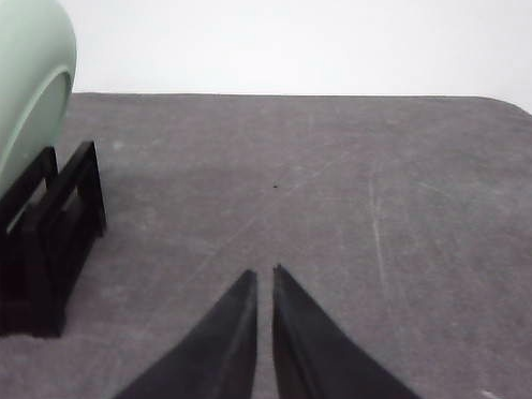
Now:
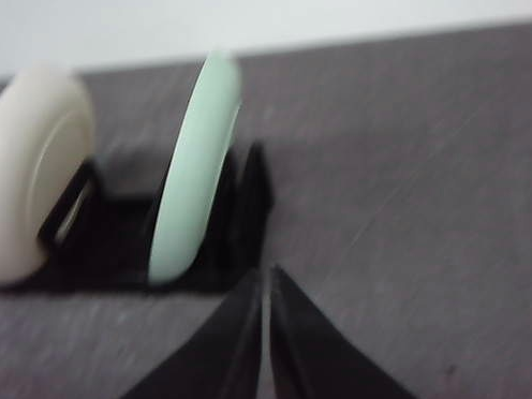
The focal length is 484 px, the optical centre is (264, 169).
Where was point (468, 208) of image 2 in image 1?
[327, 240]
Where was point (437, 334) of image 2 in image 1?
hidden
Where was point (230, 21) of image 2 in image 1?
[87, 59]
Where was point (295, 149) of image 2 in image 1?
[141, 180]
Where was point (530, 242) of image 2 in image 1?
[390, 273]
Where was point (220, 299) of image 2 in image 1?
[1, 339]
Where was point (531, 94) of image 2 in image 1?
[386, 149]
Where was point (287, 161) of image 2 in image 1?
[130, 190]
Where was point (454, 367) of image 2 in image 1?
out of view
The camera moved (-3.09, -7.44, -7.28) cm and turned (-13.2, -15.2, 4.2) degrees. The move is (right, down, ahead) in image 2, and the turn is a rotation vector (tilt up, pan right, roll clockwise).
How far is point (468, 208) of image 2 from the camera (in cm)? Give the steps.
In image 1: (327, 240)
Lens distortion: small
With the camera's turn undone = (327, 240) rotated by (13.2, 15.2, -4.2) degrees = (467, 118)
Parallax in y = 118 − 208 = -90 px
Pixels from centre = 118 − 169 = -51 px
Depth = (focal length × move down − pixels from centre × move ahead) / parallax = (484 × (-7.44) − (-51) × (-7.28)) / (-90) = (-3600.96 − 371.28) / (-90) = -3972.24 / (-90) = 44.1 cm
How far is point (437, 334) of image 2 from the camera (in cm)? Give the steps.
In image 1: hidden, so can't triangulate
Depth by eye ≈ 35.7 cm
